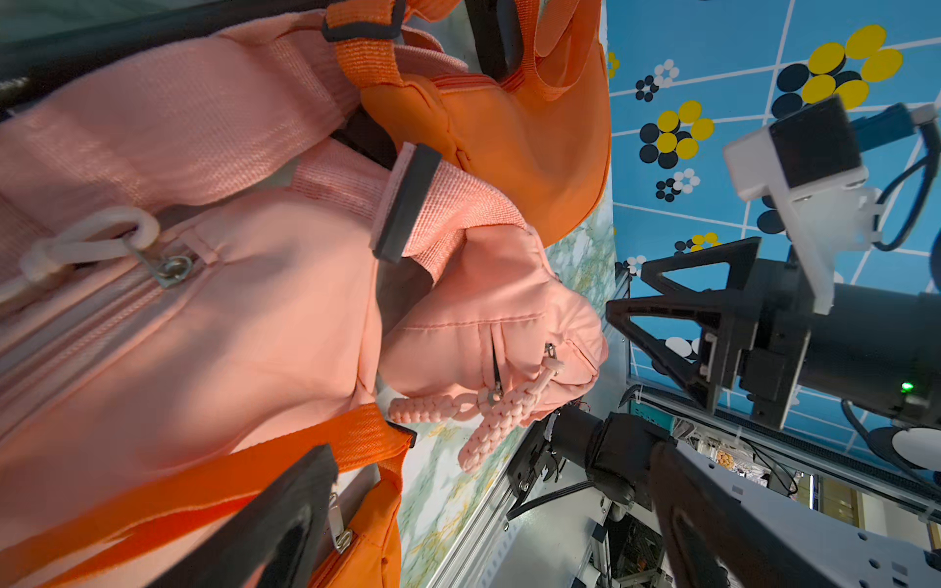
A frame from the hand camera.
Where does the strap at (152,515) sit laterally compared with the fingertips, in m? 0.112 meters to the left
